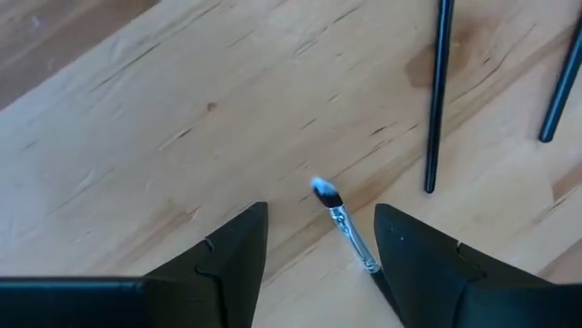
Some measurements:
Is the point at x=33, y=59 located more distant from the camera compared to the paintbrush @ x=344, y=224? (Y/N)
N
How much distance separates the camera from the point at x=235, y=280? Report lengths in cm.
6.7 centimeters
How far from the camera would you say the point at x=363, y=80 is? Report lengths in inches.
4.1 inches
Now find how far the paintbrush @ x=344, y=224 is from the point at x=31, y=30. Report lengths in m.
0.115 meters
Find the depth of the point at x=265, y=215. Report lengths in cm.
9.4 centimeters
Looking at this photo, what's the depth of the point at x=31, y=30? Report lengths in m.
0.071 meters
